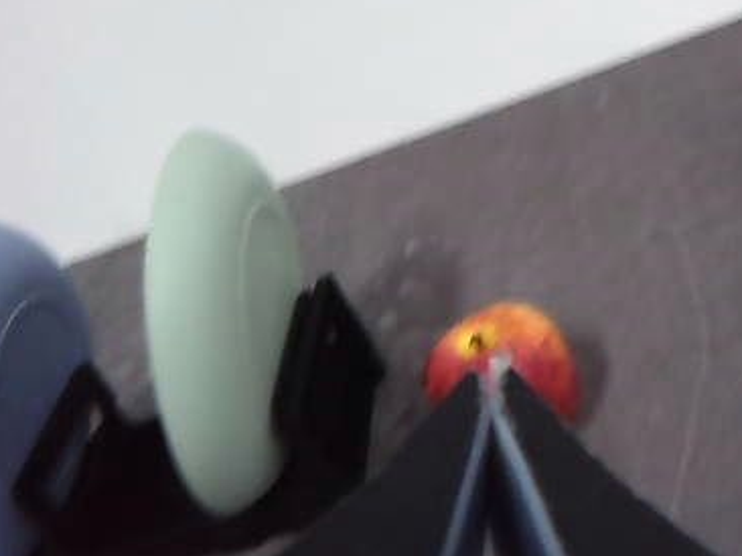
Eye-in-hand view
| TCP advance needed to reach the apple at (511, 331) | 11in |
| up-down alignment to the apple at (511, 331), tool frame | 6in down |
